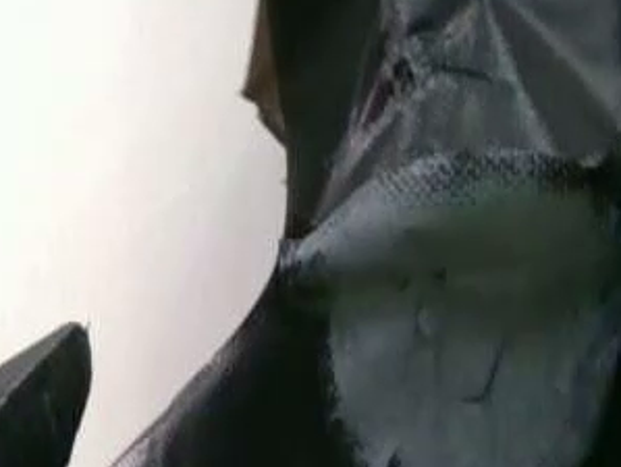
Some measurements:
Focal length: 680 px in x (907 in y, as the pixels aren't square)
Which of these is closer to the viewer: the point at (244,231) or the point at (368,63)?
the point at (368,63)
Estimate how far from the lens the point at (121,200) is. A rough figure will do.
21 centimetres
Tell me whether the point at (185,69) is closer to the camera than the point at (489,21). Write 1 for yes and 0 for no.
0
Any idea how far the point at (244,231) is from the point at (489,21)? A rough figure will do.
9 centimetres
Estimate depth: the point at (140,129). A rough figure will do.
20 centimetres
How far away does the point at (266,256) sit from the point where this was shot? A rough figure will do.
18 centimetres
